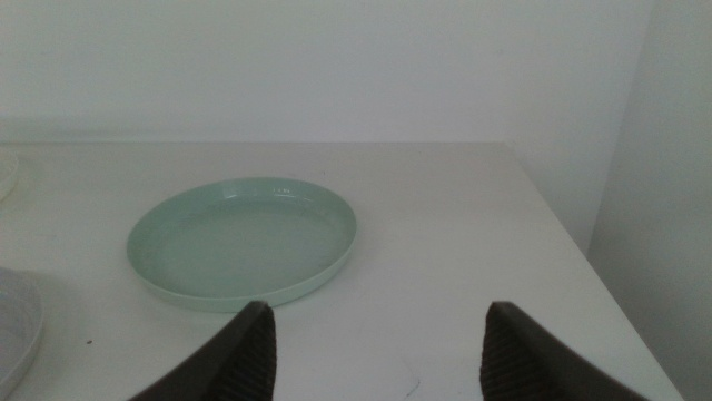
Input: Fingertips: closer than 30 inches to the grey bowl at (17, 323)?
Output: Yes.
Input: Estimate the left/right move needed to align the gripper with the mint bowl at (241, 242).
Output: 4.3 inches to the left.
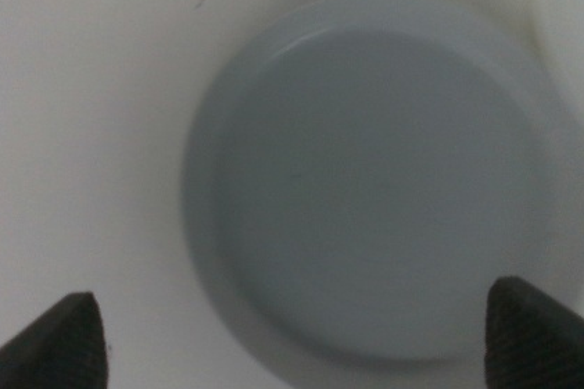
Input: Fingertips: closer than 20 inches to the grey bowl at (390, 195)?
Output: Yes.
